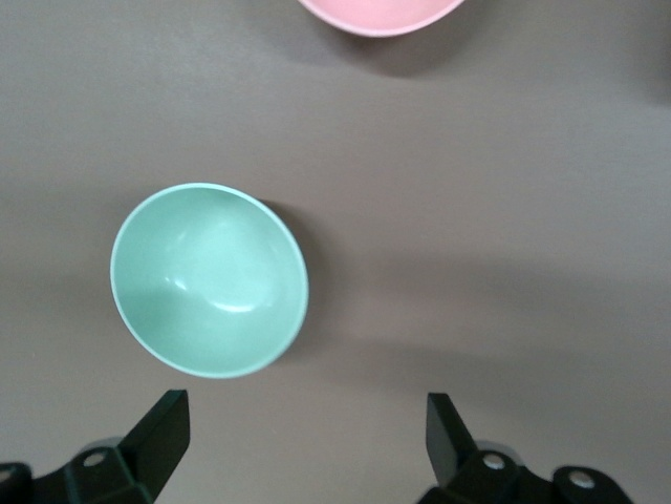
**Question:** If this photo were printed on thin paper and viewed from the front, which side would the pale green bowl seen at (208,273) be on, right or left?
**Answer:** Left

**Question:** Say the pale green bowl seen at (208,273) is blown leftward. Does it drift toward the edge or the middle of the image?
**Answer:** The edge

